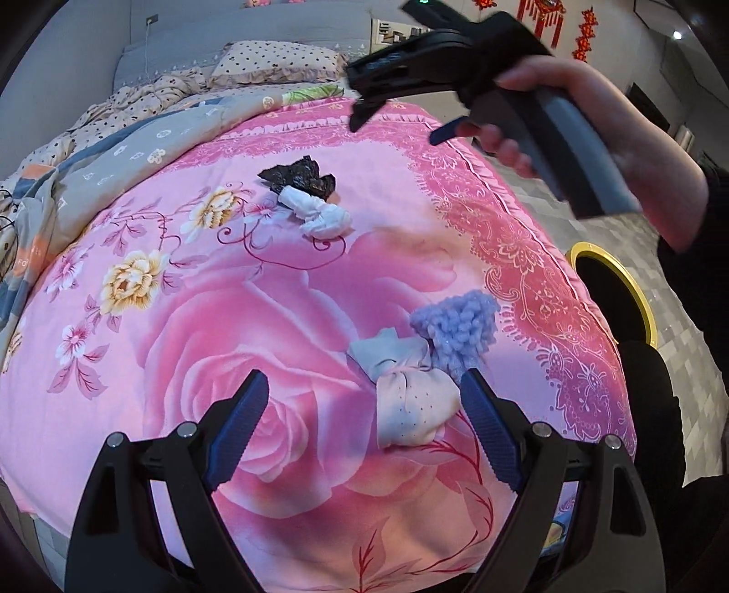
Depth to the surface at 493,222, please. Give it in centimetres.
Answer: Around 33 centimetres
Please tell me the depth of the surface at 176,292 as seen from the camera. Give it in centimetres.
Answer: Around 23 centimetres
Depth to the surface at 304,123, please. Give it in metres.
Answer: Around 0.55 metres
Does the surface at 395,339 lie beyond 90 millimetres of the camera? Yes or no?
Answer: Yes
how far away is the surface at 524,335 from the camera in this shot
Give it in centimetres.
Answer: Around 22 centimetres
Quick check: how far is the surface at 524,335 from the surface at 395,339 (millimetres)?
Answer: Around 125 millimetres
